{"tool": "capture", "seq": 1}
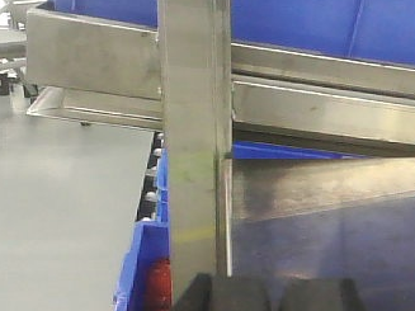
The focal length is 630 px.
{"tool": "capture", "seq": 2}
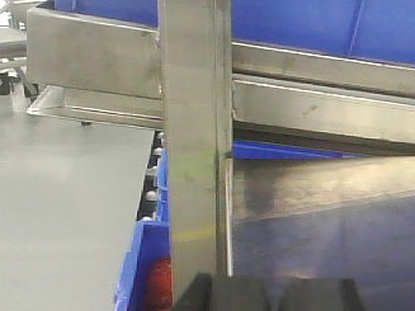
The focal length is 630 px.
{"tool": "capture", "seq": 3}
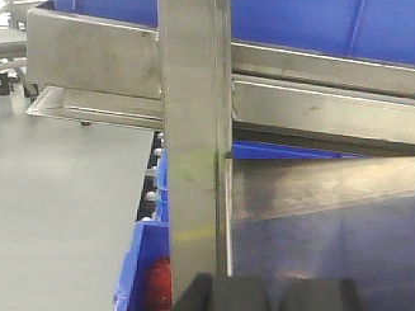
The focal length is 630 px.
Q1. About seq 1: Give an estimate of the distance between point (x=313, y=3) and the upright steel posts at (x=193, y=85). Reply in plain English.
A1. Somewhere around 175 mm.

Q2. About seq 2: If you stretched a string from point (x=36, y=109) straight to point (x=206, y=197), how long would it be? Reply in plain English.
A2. That's roughly 197 mm.

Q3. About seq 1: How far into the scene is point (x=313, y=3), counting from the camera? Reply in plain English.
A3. Looks like 652 mm.

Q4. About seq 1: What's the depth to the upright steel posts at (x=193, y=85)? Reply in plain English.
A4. 574 mm or so.

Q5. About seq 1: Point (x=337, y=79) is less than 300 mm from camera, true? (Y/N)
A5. N

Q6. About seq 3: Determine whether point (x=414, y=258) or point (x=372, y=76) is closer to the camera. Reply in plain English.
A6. Point (x=414, y=258) is nearer.

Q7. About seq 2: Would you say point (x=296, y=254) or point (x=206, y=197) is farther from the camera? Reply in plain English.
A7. Farther: point (x=206, y=197)

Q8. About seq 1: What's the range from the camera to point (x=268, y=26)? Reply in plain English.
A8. 657 mm or so.

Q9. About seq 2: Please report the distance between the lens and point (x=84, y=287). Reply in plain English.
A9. About 1819 mm.

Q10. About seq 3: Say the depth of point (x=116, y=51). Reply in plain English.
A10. I'd estimate 613 mm.

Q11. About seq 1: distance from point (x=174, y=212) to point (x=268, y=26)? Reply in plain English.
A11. 219 mm or so.

